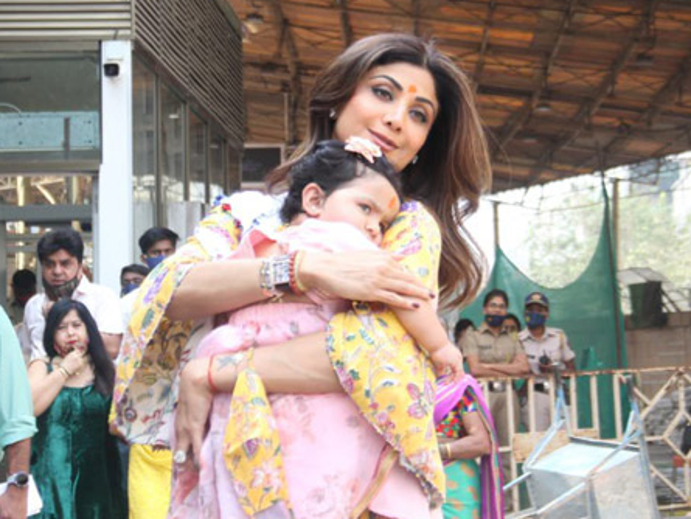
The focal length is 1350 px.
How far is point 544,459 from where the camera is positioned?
22.4 ft

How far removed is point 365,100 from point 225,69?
40.2 feet

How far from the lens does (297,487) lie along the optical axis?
6.81ft

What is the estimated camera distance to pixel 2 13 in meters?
9.83

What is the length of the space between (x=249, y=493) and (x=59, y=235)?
446cm

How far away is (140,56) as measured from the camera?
10142mm

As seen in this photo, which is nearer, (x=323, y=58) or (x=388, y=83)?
(x=388, y=83)

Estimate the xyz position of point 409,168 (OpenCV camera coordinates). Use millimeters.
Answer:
(131, -187, 2769)

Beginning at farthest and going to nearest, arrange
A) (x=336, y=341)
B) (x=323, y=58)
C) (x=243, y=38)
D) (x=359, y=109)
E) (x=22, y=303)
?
(x=323, y=58)
(x=243, y=38)
(x=22, y=303)
(x=359, y=109)
(x=336, y=341)

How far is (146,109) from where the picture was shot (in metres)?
10.4

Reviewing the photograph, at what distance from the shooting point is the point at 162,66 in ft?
35.9

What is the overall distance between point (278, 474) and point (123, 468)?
435 centimetres

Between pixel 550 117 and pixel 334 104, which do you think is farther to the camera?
pixel 550 117

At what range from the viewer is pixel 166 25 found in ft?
36.5

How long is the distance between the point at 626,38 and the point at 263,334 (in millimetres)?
14937

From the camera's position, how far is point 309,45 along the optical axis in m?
19.6

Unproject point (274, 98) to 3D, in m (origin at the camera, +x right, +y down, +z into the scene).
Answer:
(-1.20, -2.71, 22.79)

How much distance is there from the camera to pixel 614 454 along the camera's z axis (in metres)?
6.57

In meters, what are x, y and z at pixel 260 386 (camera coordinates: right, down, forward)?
(-0.13, 0.20, 2.08)

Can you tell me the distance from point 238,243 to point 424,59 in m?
0.56

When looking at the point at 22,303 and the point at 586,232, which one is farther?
the point at 586,232

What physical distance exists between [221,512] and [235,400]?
175mm

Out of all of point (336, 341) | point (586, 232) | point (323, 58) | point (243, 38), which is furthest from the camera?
point (586, 232)
